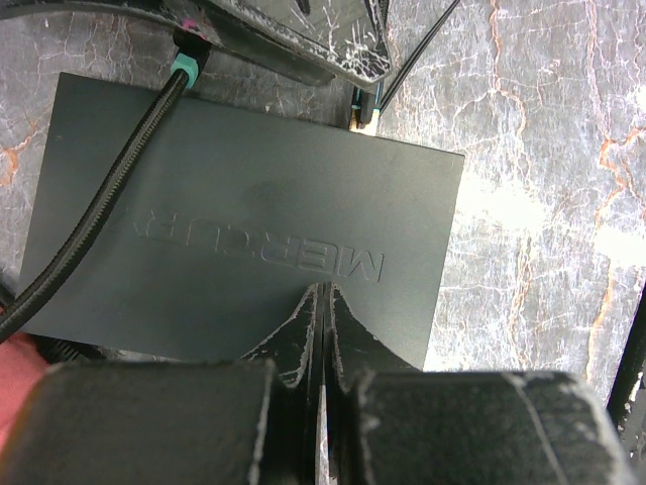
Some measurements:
**Question:** Camera-to-surface at (307, 183) range?
A: 33.1 cm
B: 7.0 cm
C: 15.3 cm
**Answer:** C

**Question:** Estimate the distance between the camera and the surface at (134, 322).
A: 14.9 cm
B: 30.8 cm
**Answer:** A

**Question:** Depth to the surface at (607, 298), please.
A: 39.6 cm
B: 4.3 cm
C: 9.1 cm
D: 19.0 cm
**Answer:** D

**Question:** How far away does the surface at (118, 146) sit from the point where this was shot?
A: 14.9 cm
B: 22.8 cm
**Answer:** A

**Question:** Find the depth of the surface at (9, 172).
A: 4.8 cm
B: 9.1 cm
C: 2.6 cm
D: 17.1 cm
**Answer:** D

